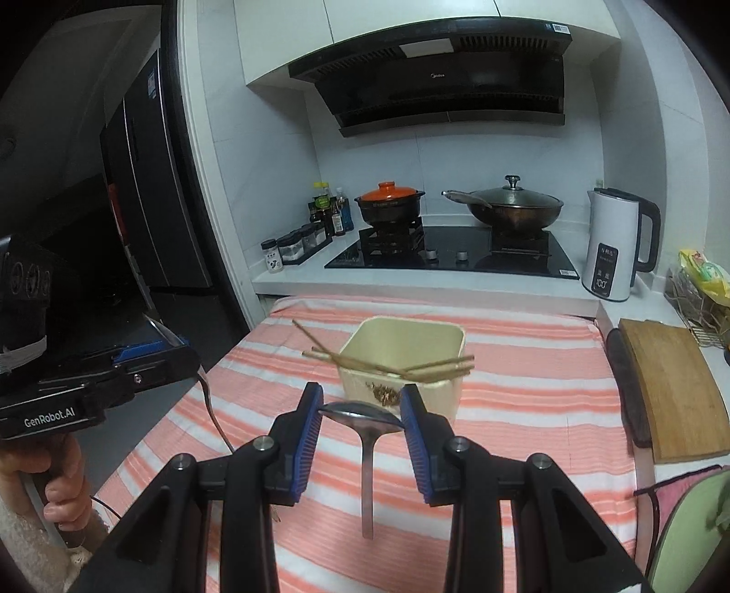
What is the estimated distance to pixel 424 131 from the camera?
0.883m

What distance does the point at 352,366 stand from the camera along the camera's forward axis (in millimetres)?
374

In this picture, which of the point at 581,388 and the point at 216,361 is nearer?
the point at 581,388

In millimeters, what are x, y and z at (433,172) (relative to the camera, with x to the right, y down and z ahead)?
(285, -556, 967)

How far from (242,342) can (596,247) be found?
34.04 inches

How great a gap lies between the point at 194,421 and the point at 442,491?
0.541 metres

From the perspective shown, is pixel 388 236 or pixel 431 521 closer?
pixel 431 521

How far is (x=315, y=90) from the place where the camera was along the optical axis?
36.03 inches

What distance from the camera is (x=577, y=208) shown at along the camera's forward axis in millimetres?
785

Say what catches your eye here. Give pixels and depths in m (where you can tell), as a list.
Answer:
- wooden cutting board [671, 388]
- black hob [456, 258]: 0.708 m
- cream utensil holder [404, 361]: 0.449 m
- white kettle [616, 249]
- orange-lidded pot [388, 205]: 0.805 m
- wok [513, 208]: 0.592 m

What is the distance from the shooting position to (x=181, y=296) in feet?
3.529

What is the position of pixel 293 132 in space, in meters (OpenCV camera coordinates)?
(-0.273, -0.745, 0.944)

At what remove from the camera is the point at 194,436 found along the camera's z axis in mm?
416

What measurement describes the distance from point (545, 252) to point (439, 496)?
0.819m

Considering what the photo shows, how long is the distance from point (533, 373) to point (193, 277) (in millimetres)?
1109

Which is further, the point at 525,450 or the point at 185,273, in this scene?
the point at 185,273

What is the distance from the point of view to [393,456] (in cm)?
34.6

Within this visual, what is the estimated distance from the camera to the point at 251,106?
2.405 feet
